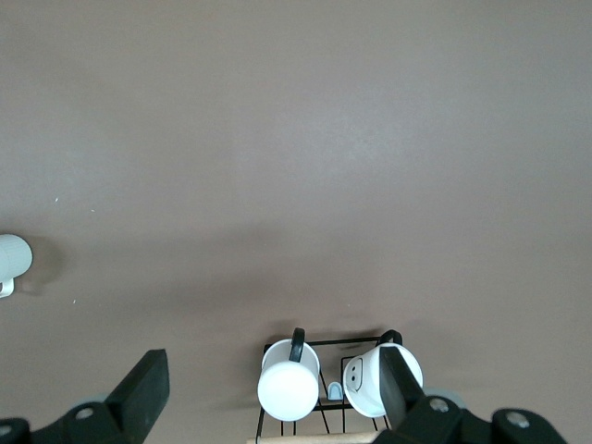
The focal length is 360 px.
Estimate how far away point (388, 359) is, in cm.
13.4
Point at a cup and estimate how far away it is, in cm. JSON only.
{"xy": [290, 365], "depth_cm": 50.7}
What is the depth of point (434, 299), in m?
0.639
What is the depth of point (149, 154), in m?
0.610
